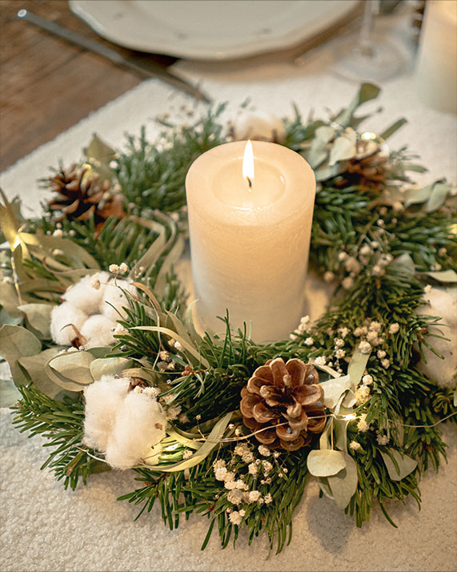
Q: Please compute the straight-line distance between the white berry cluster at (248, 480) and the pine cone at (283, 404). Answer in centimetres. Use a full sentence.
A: The pine cone at (283, 404) lies at a distance from the white berry cluster at (248, 480) of about 4.3 cm.
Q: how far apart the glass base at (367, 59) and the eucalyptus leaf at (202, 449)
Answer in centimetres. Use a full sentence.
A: distance from the glass base at (367, 59) to the eucalyptus leaf at (202, 449) is roughly 45.6 cm
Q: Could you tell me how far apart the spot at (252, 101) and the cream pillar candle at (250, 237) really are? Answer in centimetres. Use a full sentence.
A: The estimated distance from the cream pillar candle at (250, 237) to the spot at (252, 101) is 30.3 cm.
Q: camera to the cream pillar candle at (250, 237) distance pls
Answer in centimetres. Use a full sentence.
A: In camera coordinates, the cream pillar candle at (250, 237) has a depth of 46.1 cm.
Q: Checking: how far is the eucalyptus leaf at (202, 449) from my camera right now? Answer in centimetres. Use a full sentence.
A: The distance from the camera to the eucalyptus leaf at (202, 449) is 44.5 cm.
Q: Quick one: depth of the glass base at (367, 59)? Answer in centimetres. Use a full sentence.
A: The glass base at (367, 59) appears at a camera distance of 77.9 cm.
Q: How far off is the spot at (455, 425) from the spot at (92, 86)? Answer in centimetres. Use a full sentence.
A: In the real scene, the spot at (92, 86) and the spot at (455, 425) are separated by 38.3 cm, point to point.
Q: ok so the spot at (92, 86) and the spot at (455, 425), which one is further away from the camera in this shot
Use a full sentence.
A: For the spot at (92, 86) versus the spot at (455, 425), the deeper object is the spot at (92, 86).
